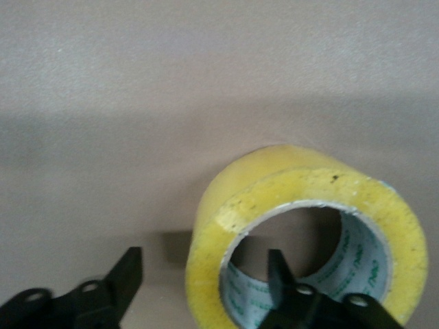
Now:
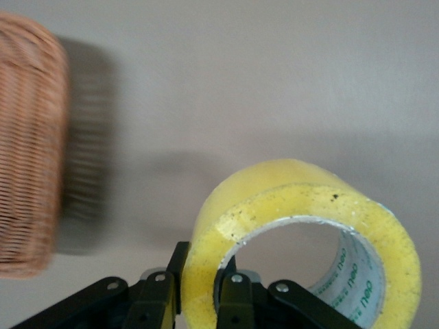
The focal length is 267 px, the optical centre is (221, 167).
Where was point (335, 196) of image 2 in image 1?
moved
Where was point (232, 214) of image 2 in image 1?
moved
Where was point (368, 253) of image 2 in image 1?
moved
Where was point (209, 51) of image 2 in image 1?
out of view
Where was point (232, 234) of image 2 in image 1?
moved
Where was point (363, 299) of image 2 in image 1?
moved
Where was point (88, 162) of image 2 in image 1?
out of view
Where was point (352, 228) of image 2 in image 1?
moved
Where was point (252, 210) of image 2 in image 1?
moved
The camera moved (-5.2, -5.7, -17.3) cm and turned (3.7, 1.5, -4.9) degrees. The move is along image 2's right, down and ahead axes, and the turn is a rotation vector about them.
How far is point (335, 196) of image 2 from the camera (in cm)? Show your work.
Match in image 1: it moved, so can't triangulate
Depth ≈ 11.1 cm
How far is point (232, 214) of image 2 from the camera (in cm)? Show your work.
Match in image 1: it moved, so can't triangulate
Depth ≈ 11.5 cm
